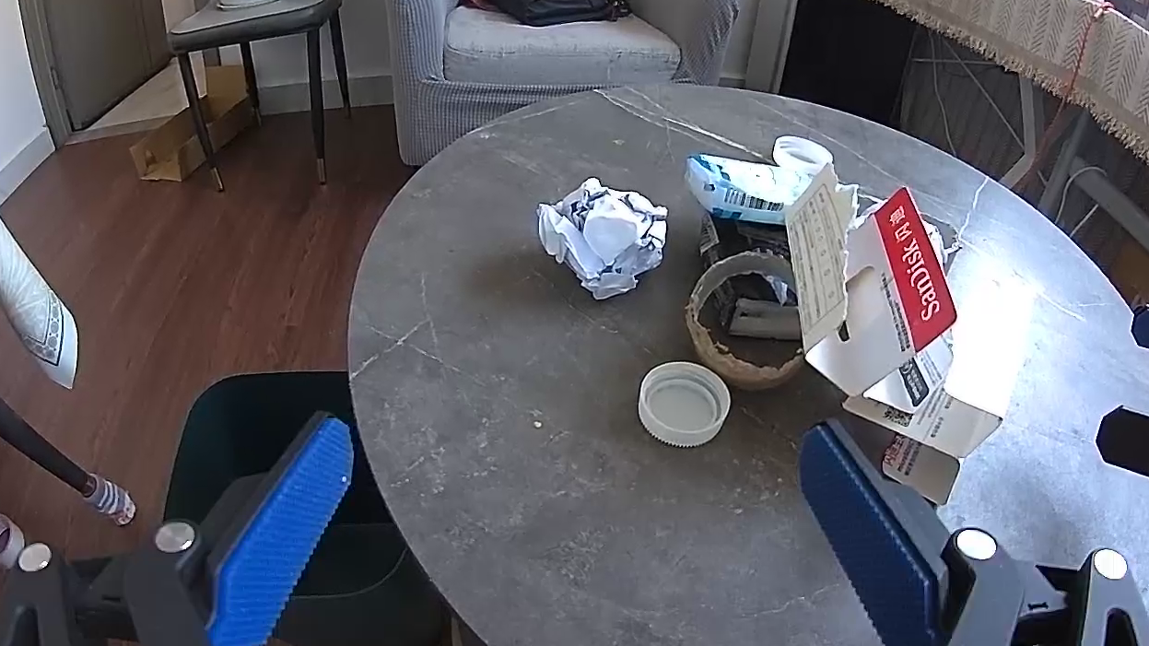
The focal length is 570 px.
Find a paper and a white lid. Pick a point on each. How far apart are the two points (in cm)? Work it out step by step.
Paper: at (609, 235), depth ≈ 22.1 cm
White lid: at (680, 401), depth ≈ 19.1 cm
Offset in the image plane ≈ 6.3 cm
Depth offset = 22.1 − 19.1 = 3.0 cm
Total distance = √(offset in the image plane² + depth offset²) = √(6.3² + 3.0²) = 7.0 cm
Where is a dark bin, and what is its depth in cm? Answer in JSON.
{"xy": [363, 601], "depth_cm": 33.7}
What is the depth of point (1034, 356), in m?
0.214
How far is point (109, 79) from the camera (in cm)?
169.0
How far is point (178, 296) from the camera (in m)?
0.928
